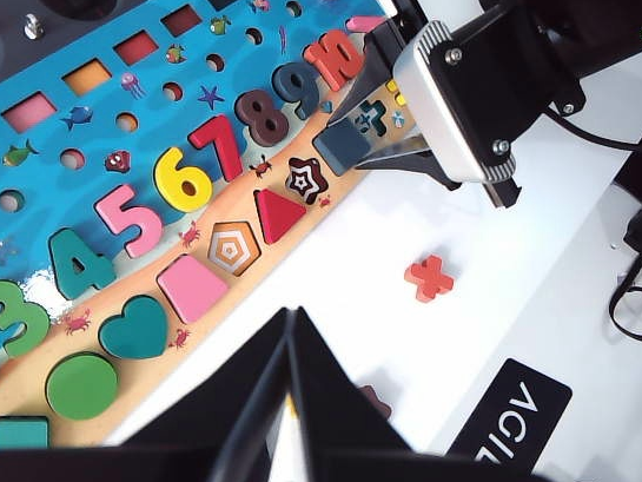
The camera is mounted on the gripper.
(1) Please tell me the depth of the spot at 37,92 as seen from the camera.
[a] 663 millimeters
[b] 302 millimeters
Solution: b
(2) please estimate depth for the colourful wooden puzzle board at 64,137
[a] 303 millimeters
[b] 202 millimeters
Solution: a
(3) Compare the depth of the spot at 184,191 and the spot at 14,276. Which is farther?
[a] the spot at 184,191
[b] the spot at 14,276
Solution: a
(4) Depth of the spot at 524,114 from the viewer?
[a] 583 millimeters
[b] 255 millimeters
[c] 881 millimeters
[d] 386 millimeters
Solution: b
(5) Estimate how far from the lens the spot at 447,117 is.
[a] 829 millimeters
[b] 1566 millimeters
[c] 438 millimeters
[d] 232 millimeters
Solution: d
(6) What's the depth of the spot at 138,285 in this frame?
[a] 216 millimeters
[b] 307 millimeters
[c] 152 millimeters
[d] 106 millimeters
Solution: b
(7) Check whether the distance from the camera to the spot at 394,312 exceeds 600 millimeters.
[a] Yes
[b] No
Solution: b
